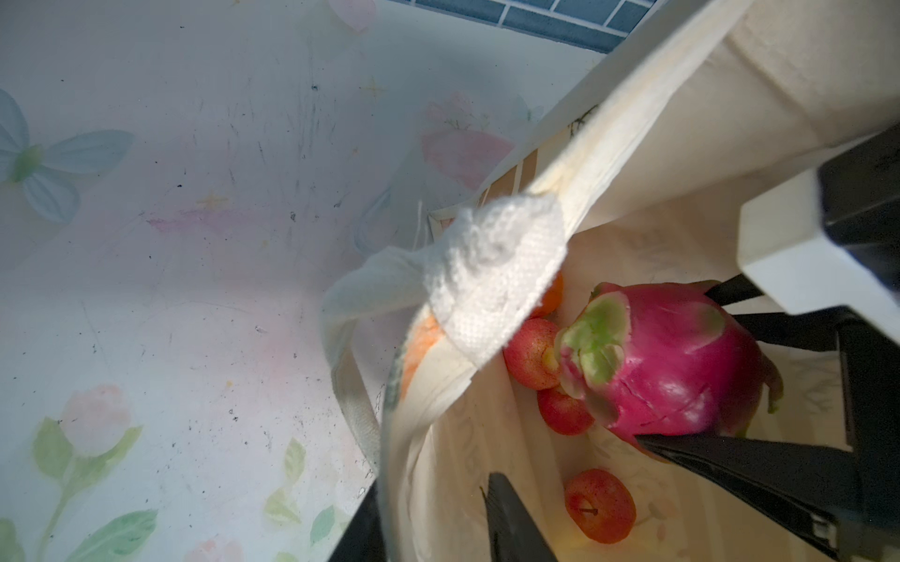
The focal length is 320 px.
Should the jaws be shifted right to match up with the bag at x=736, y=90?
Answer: yes
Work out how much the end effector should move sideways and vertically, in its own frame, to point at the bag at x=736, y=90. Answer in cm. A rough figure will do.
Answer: right 10 cm, up 10 cm
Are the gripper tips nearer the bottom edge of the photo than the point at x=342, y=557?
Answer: no
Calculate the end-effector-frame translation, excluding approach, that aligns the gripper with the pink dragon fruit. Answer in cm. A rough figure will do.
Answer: right 9 cm, up 1 cm
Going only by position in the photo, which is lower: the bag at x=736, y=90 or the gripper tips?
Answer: the gripper tips
